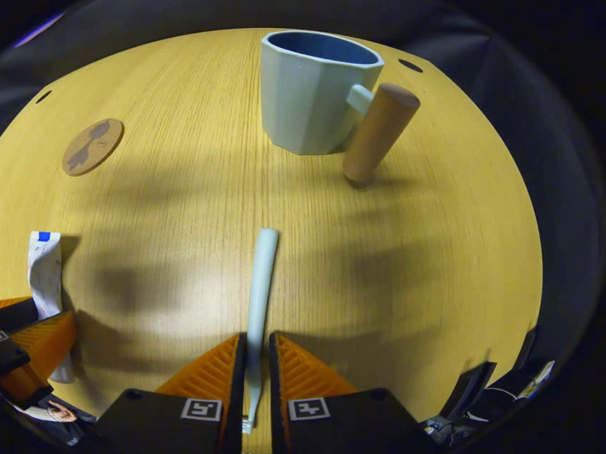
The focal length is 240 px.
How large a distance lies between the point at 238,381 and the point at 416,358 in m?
0.147

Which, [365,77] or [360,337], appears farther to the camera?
[360,337]

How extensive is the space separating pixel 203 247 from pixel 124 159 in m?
0.129

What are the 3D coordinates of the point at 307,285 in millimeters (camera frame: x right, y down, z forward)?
(4, 44, 149)

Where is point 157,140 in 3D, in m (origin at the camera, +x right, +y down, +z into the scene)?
(-0.129, -0.095, 0.167)

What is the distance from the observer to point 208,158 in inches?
6.63

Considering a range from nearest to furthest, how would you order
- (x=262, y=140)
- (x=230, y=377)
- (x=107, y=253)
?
1. (x=230, y=377)
2. (x=107, y=253)
3. (x=262, y=140)

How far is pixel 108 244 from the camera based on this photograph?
13.1 centimetres

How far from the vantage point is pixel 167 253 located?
0.139 meters

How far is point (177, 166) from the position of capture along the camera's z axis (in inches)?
6.37

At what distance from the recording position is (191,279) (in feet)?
0.450

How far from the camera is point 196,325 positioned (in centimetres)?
12.8

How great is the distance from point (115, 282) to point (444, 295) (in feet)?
0.873

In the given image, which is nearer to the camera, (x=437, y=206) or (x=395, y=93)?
(x=395, y=93)

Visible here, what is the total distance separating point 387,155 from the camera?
0.652 feet

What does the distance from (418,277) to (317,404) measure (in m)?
0.139

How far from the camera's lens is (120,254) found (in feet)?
0.430

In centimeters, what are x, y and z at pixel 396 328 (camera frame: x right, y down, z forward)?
(7.5, 8.5, 15.0)

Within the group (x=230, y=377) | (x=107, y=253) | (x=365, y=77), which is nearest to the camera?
(x=230, y=377)

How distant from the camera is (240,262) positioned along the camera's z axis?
0.147 m

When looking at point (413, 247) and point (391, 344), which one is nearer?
point (391, 344)

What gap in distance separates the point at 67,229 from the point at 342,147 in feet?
0.873
